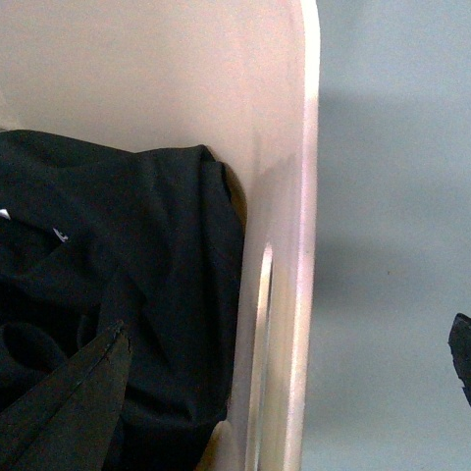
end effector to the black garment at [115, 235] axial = 0.11 m
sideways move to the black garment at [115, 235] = 0.08 m to the left
